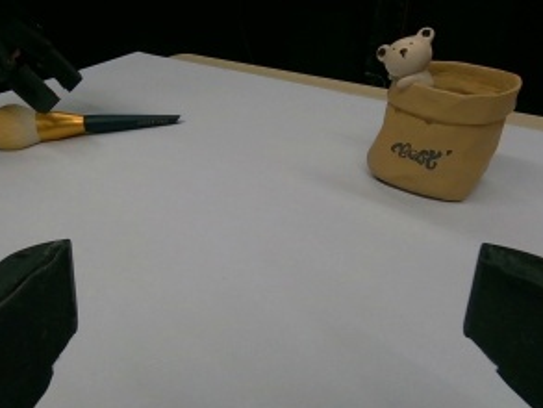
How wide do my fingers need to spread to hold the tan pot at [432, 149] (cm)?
7.4 cm.

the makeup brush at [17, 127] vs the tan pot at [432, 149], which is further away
The makeup brush.

